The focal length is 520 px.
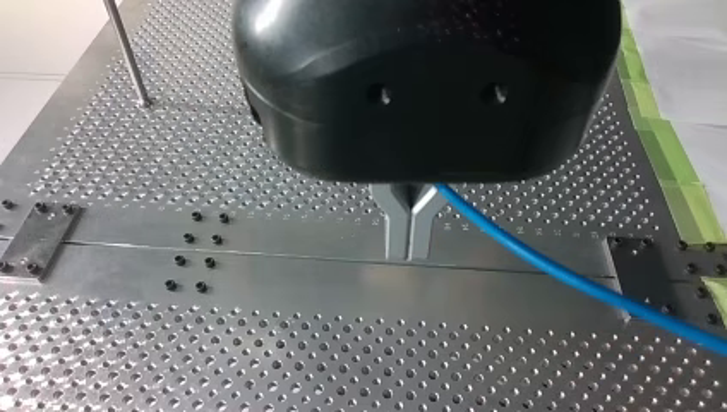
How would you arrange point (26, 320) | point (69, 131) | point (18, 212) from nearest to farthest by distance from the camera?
1. point (26, 320)
2. point (18, 212)
3. point (69, 131)

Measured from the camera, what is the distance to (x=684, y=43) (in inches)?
33.11

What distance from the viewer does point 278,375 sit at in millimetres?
461

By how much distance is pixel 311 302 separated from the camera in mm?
509

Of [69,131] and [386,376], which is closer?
[386,376]

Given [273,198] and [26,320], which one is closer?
[26,320]

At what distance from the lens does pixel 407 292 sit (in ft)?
1.702

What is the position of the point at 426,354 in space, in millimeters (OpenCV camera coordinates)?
(52, 121, 476)

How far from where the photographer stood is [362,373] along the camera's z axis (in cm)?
46.4

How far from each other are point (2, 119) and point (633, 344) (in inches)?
75.30

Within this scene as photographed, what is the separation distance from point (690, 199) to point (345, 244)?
1.325ft

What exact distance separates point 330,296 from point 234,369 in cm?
11.2

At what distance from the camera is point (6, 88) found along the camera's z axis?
1.780 m

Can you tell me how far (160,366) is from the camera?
1.522 ft

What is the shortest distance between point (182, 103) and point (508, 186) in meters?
0.442

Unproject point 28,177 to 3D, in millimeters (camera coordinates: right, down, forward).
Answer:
(-398, -52, 610)

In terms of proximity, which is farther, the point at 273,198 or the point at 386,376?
the point at 273,198

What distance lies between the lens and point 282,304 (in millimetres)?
507

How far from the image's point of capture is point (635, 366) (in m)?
0.473

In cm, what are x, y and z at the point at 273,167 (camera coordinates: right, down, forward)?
(-11.6, -6.6, 63.0)

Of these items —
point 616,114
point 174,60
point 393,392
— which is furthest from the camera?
point 174,60

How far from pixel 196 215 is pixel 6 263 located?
18.7cm

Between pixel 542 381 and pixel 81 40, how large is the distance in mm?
1820
